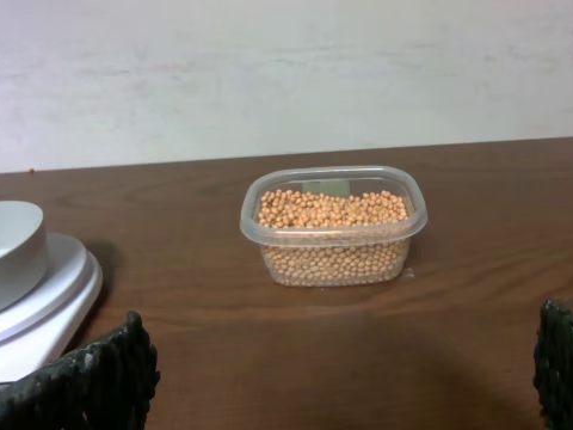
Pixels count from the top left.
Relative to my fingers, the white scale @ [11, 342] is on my left.
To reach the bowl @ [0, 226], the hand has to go left.
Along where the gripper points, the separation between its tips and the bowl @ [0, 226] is 22.6 cm.
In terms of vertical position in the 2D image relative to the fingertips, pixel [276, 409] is further down.
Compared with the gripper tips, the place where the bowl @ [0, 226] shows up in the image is higher.
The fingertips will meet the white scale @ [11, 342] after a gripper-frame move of 23.7 cm to the left, 13.1 cm down and 14.2 cm forward.
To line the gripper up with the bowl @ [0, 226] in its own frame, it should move 29.5 cm to the left and 7.9 cm down.
